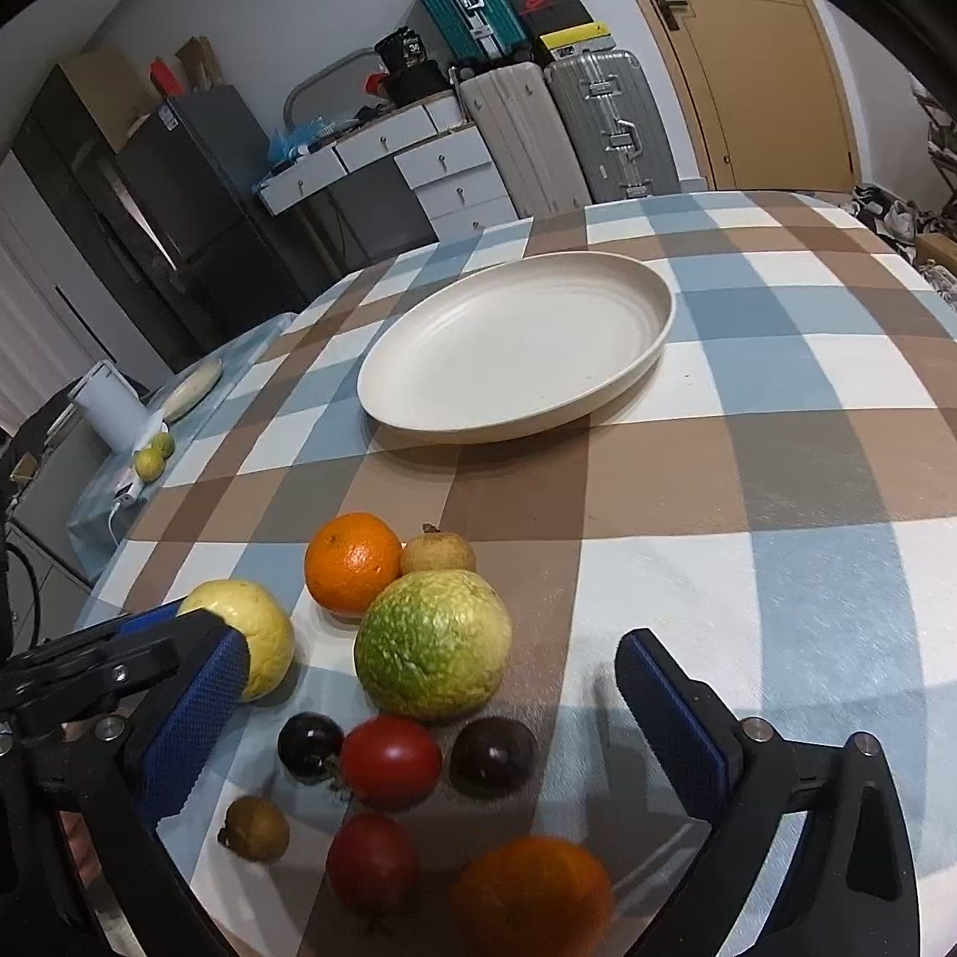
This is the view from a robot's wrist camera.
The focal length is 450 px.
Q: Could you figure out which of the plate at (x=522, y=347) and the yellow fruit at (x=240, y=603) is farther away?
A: the plate
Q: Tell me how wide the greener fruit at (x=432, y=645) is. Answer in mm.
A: about 47 millimeters
